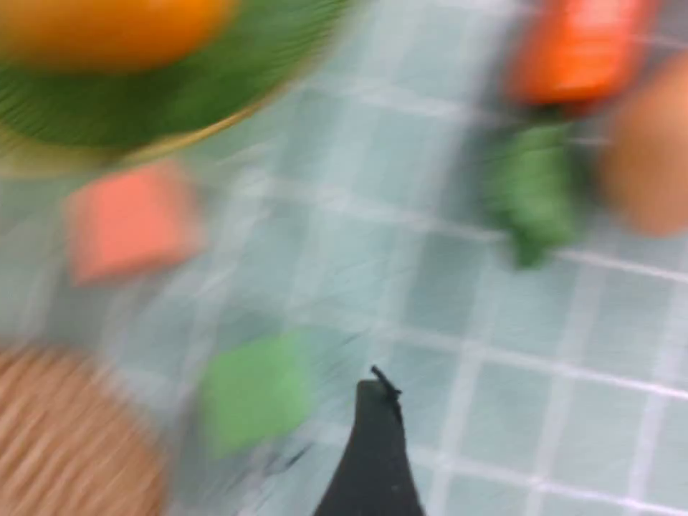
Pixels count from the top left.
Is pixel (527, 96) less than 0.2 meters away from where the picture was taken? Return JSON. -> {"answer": false}
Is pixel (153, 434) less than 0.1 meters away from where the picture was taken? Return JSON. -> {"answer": false}
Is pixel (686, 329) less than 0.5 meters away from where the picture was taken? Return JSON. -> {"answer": true}
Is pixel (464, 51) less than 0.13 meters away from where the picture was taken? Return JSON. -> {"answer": false}
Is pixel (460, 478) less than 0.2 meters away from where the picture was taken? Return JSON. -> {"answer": false}
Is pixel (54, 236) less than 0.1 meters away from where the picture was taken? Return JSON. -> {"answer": false}
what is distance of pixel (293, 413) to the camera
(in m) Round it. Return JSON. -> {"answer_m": 0.25}
